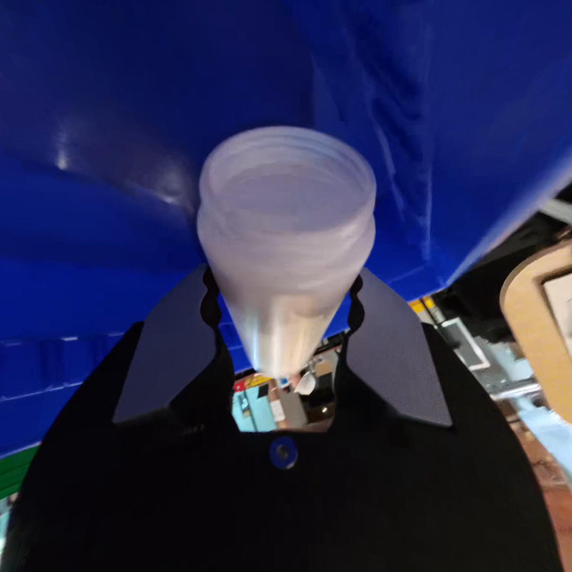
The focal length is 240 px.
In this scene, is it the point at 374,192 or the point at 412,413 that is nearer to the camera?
the point at 412,413

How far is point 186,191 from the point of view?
137mm

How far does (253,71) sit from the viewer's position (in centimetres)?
9.7

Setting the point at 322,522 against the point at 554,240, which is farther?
the point at 554,240

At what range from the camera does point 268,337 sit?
133 millimetres

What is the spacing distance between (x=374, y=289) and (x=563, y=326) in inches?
10.63

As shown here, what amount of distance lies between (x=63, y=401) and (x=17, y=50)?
15.3 centimetres

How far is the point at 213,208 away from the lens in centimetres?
8.9

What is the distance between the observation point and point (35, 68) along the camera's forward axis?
0.248 ft

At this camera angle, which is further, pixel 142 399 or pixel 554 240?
pixel 554 240

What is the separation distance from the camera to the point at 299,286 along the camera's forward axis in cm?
9.5

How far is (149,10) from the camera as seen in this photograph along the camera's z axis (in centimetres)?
7.3

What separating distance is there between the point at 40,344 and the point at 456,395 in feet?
0.640

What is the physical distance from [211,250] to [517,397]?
225.46 inches

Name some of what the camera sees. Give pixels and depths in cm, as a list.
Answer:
- bottle [286,229]: 8.2 cm

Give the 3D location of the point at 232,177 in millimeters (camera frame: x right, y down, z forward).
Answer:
(-20, -41, 91)

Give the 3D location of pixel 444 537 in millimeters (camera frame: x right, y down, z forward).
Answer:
(26, 41, 39)

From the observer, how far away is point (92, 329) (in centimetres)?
15.6
